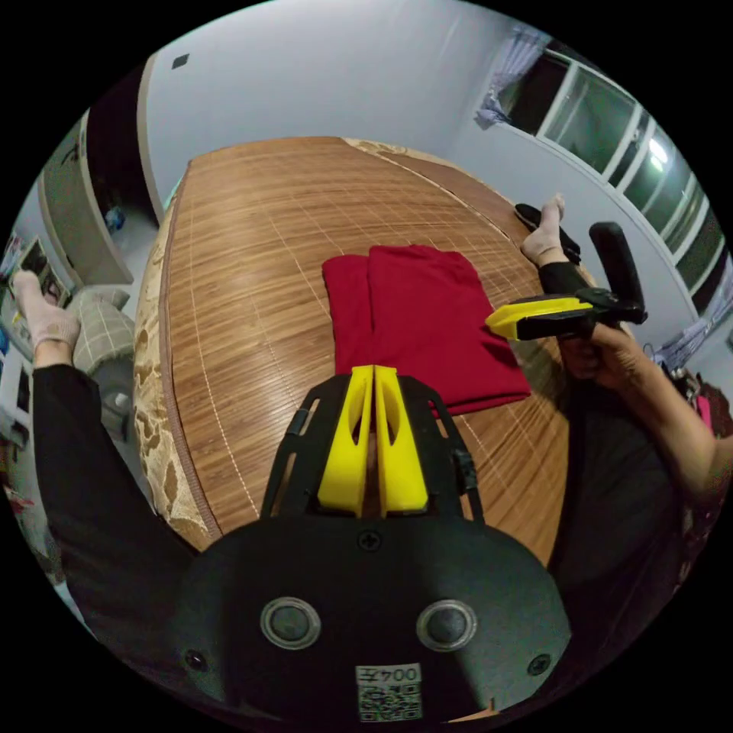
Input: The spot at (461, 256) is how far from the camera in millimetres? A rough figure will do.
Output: 447
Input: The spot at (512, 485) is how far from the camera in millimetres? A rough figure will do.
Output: 275
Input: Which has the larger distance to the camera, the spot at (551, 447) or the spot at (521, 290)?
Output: spot at (521, 290)
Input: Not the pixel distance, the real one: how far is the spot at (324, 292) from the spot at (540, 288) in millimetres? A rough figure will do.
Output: 736
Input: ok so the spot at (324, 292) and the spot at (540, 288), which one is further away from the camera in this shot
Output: spot at (540, 288)
